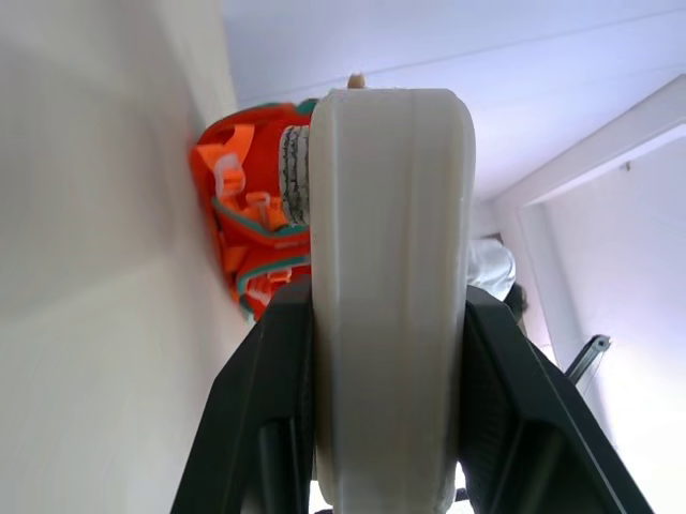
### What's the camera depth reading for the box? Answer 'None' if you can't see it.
about 0.067 m

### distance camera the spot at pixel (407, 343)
about 0.068 m

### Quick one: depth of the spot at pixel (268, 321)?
about 0.070 m

